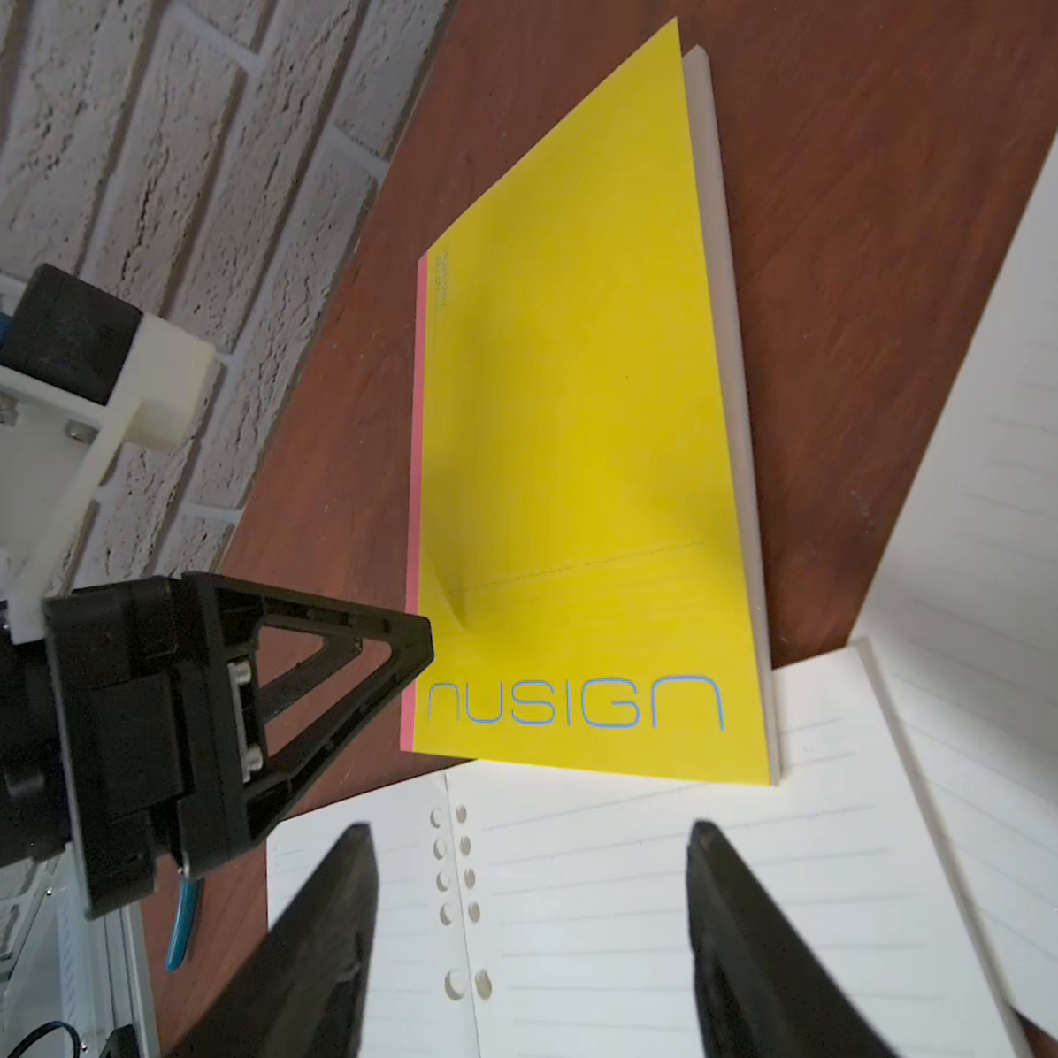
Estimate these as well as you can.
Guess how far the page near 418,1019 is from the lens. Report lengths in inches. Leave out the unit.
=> 8
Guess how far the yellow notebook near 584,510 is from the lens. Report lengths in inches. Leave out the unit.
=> 8
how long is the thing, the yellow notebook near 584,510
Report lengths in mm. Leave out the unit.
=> 227
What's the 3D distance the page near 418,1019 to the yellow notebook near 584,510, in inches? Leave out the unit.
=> 7
